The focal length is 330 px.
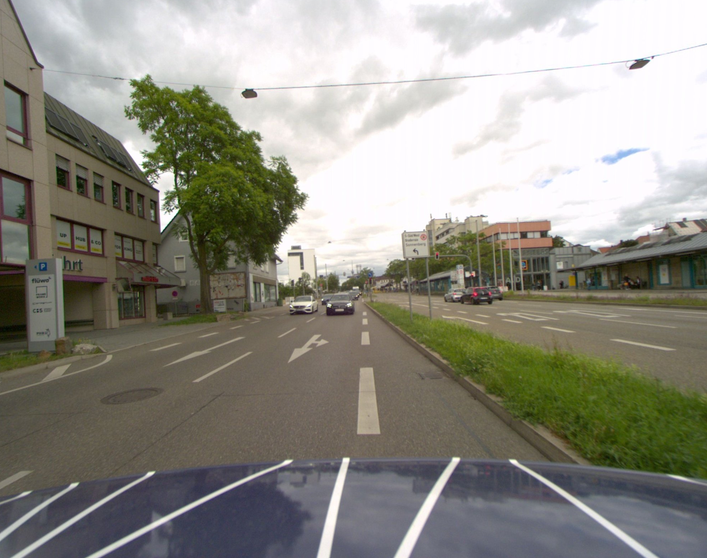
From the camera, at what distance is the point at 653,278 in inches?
1250

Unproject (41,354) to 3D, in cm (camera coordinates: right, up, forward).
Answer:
(-825, -202, 831)

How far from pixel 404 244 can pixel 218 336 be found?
855 centimetres

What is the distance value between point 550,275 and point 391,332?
228ft

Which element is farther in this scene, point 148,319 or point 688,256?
point 688,256

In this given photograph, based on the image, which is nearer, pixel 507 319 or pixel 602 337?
pixel 602 337

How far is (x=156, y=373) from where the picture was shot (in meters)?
7.27

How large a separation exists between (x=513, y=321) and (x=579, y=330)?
2.72 metres

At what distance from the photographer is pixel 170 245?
3255 cm

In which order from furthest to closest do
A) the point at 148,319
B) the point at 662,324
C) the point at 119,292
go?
the point at 148,319 → the point at 119,292 → the point at 662,324

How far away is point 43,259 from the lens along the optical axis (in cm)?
1221

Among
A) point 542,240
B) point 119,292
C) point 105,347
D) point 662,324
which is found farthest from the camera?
point 542,240

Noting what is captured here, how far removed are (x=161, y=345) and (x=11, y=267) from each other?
18.7ft

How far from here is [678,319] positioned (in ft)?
37.6

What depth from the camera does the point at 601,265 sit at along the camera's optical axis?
128 feet

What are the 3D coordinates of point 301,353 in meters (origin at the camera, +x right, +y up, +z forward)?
(-1.48, -2.11, 9.02)

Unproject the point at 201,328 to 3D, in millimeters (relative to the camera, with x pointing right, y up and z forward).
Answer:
(-8342, -2713, 17403)

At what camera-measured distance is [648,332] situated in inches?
359

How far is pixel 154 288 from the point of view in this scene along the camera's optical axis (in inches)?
957

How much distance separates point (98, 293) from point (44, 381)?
15225 millimetres

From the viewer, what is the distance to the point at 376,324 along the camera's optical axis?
14279 millimetres

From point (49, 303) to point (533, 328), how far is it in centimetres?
1557

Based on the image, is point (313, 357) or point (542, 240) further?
point (542, 240)
